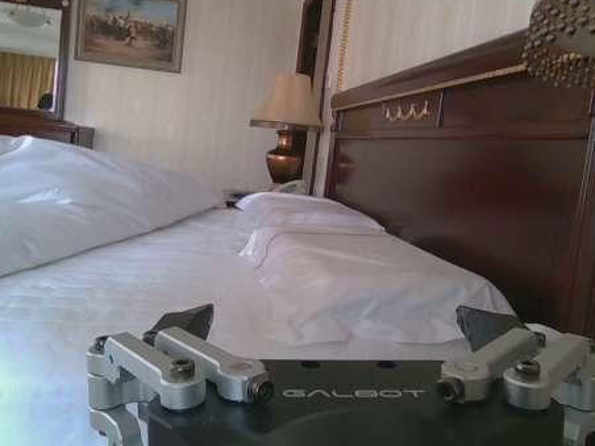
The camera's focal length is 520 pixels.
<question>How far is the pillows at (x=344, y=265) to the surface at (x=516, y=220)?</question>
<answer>1.2 feet</answer>
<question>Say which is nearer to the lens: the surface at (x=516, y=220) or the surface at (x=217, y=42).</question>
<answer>The surface at (x=516, y=220)</answer>
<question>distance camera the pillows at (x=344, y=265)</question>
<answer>3.3 feet</answer>
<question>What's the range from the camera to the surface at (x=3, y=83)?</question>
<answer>12.7 feet</answer>
